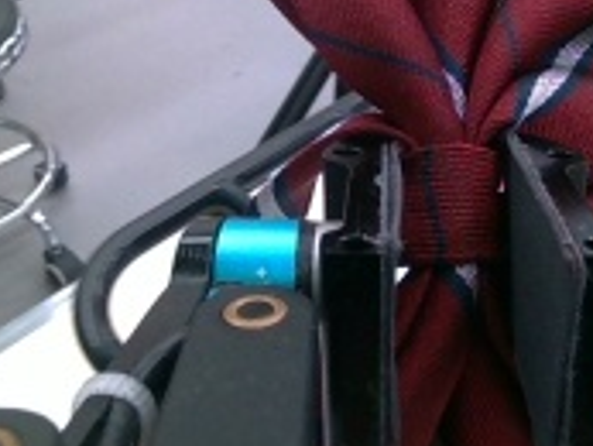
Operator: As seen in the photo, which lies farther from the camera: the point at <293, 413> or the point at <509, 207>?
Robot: The point at <509, 207>
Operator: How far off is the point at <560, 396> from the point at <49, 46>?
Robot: 190.0 centimetres
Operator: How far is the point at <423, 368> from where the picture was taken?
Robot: 9.8 centimetres
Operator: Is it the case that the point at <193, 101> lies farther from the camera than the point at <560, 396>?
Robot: Yes
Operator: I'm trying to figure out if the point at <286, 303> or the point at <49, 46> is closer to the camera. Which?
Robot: The point at <286, 303>
